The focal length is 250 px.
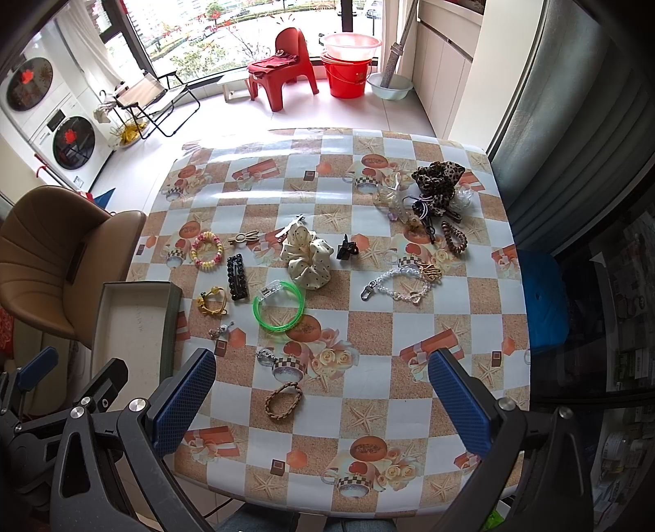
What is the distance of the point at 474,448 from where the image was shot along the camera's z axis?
0.208 ft

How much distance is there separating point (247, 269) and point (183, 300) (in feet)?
0.441

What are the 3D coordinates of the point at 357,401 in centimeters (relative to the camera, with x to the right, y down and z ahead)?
(5.3, 17.3, 32.5)

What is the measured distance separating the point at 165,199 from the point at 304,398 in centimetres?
51.9

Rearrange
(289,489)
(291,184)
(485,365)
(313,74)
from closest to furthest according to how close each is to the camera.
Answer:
(289,489), (485,365), (291,184), (313,74)

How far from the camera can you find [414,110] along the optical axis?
4.453 feet

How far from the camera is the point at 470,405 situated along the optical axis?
73mm

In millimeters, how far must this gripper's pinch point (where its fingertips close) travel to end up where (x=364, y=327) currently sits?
244

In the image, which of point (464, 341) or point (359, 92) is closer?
point (464, 341)

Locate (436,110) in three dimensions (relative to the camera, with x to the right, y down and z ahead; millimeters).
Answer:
(644, -942, 1066)

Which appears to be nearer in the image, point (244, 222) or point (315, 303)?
point (315, 303)

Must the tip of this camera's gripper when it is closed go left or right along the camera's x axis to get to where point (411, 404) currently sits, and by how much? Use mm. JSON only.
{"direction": "right", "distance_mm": 130}

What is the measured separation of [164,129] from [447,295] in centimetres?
234.1

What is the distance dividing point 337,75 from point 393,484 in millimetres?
1921

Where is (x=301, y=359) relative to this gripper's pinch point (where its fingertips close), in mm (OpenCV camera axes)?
(-29, 79, 224)

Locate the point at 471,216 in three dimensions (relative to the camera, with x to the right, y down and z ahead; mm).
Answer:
(291, -122, 414)

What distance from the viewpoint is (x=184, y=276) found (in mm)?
417

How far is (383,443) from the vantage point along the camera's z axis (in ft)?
0.980

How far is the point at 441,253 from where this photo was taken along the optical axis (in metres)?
0.393

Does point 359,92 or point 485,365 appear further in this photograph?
point 359,92

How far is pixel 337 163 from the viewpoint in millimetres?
469

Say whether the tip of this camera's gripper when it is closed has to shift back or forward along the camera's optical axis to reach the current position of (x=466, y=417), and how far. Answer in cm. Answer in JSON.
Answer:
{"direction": "back", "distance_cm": 5.5}

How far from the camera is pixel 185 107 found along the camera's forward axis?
5.449 ft

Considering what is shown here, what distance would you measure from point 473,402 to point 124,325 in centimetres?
54.9

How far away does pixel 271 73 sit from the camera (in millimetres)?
1175

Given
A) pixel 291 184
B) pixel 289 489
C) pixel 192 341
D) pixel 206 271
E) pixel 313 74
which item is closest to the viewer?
pixel 289 489

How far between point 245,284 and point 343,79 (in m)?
1.620
